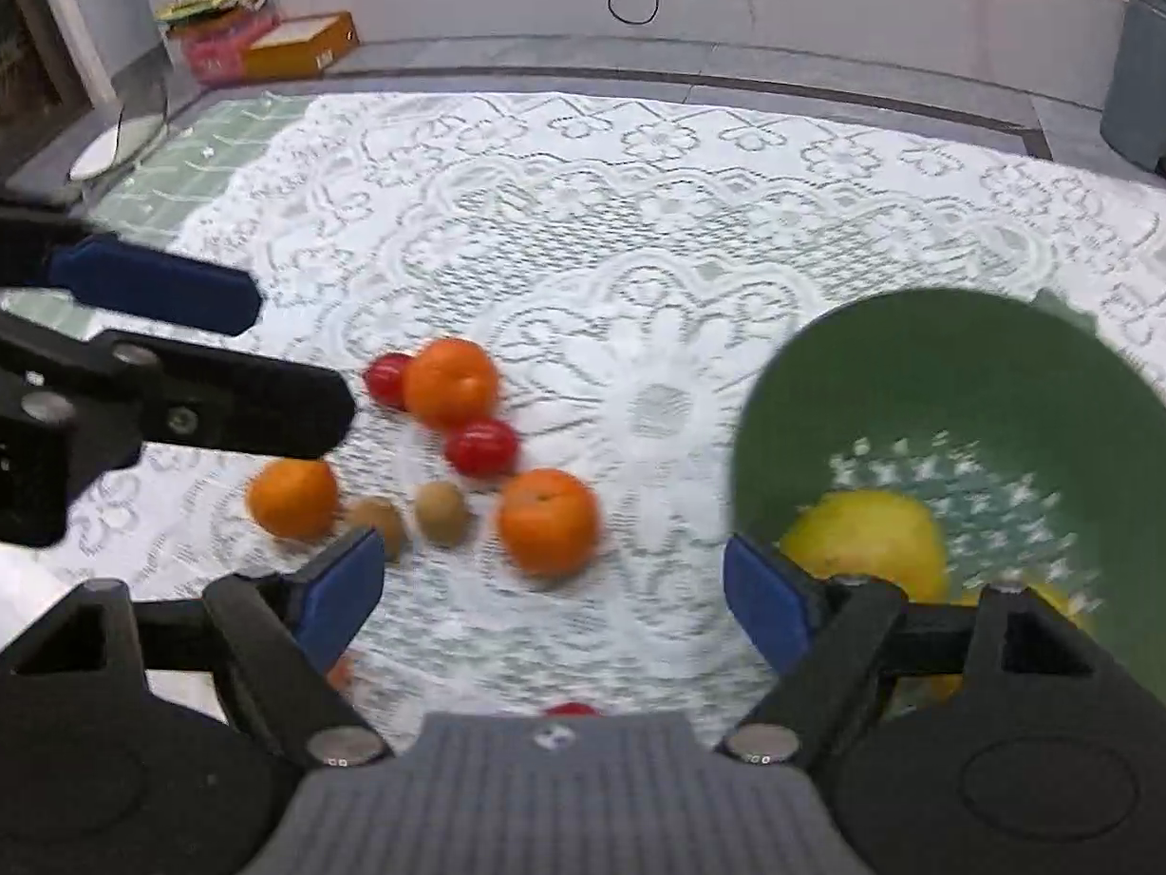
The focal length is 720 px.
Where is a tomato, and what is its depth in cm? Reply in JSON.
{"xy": [479, 450], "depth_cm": 32.6}
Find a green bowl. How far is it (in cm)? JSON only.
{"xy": [1054, 471], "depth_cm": 26.6}
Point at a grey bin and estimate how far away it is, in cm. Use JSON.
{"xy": [1144, 124], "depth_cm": 107.0}
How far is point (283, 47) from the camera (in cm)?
185.1
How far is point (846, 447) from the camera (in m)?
0.306
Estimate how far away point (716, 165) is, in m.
0.500
